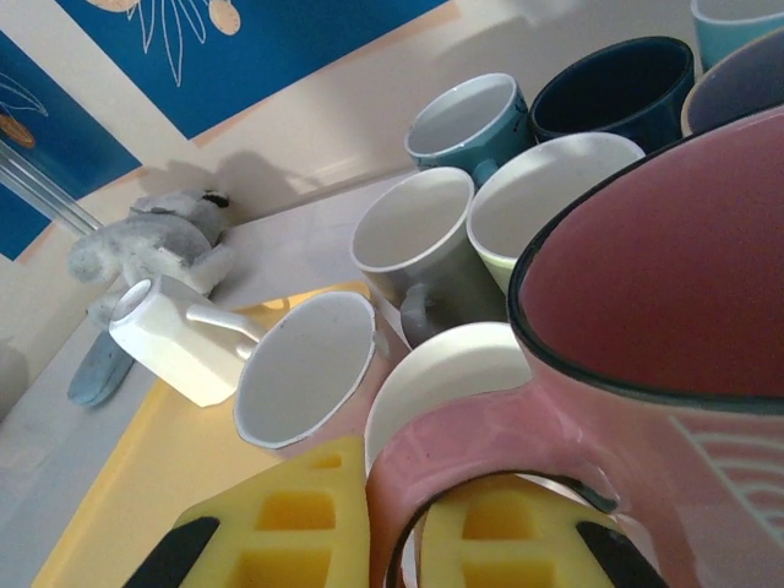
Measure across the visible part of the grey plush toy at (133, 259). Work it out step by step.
Physical size ≈ 20.1 cm
Opposite edges: (78, 279), (223, 229)
Size in pixels = √((223 − 78)² + (279 − 229)²) = 153 px
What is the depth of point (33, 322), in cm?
83.1
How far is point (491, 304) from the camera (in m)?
0.27
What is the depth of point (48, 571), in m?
0.40
